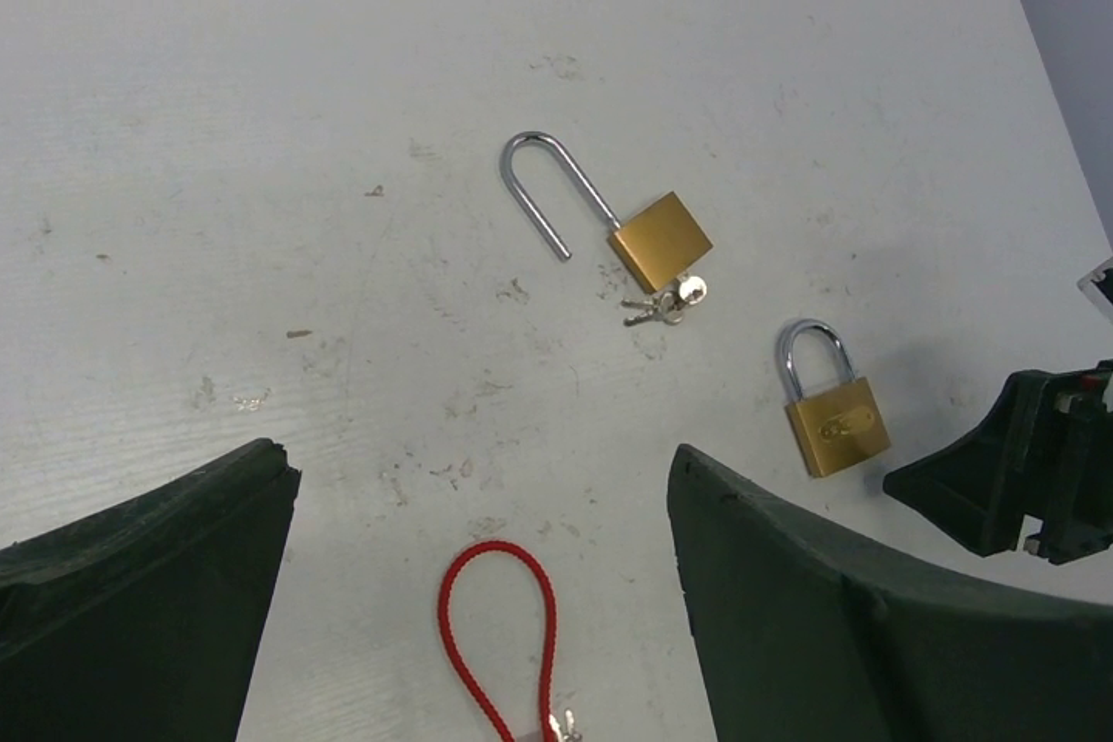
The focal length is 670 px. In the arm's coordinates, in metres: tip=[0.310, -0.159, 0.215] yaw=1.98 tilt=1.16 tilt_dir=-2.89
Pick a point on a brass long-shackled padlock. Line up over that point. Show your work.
Brass long-shackled padlock: at (662, 243)
Where the gripper would land: (348, 503)
Error right in the image ≈ 0.178 m
Error up in the image ≈ 0.162 m
Image right, in the arm's axes = (cos(yaw), sin(yaw)) = (cos(1.98), sin(1.98)) = (-0.398, 0.917)
Image up, in the arm's axes = (-sin(yaw), cos(yaw)) = (-0.917, -0.398)
Move = error right × image right + error up × image up = 0.178 × (-0.398, 0.917) + 0.162 × (-0.917, -0.398) = (-0.219, 0.099) m
New position = tip + move = (0.310, -0.159) + (-0.219, 0.099) = (0.091, -0.060) m
Length of the move = √((-0.219)² + 0.099²) = 0.240 m
Lined up before the move (within 0.02 m)? 0.240 ≥ 0.02, so no
